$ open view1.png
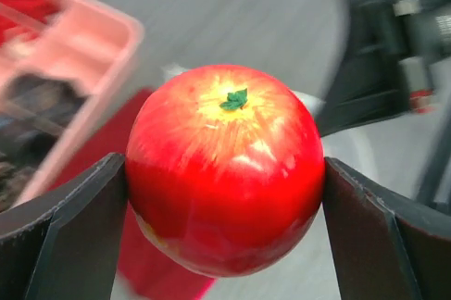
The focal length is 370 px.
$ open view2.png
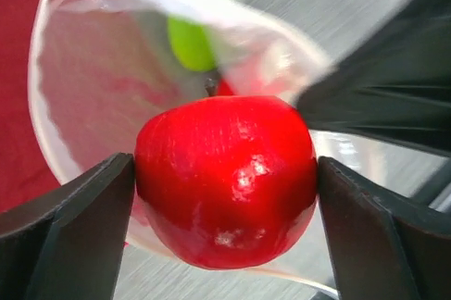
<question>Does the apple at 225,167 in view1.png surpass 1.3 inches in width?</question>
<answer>yep</answer>
